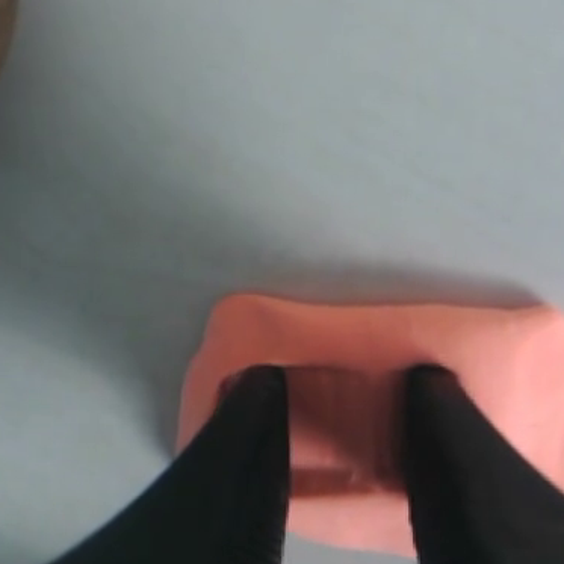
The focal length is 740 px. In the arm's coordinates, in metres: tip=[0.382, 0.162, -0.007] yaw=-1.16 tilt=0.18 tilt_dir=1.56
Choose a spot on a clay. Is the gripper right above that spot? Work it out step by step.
Clay: at (510, 363)
Going straight down, the gripper lands at: (350, 421)
Error right in the image ~ 0.024 m
Error up in the image ~ 0.012 m
Image right, in the arm's axes = (cos(yaw), sin(yaw)) = (cos(-1.16), sin(-1.16)) = (0.399, -0.917)
Image up, in the arm's axes = (-sin(yaw), cos(yaw)) = (0.917, 0.399)
Move = error right * image right + error up * image up = 0.024 * (0.399, -0.917) + 0.012 * (0.917, 0.399) = (0.021, -0.017) m
New position = tip + move = (0.382, 0.162) + (0.021, -0.017) = (0.403, 0.145) m
Distance to move = sqrt(0.021**2 + (-0.017)**2) = 0.027 m
Lined up (within 0.02 m)? 0.027 >= 0.02, so no
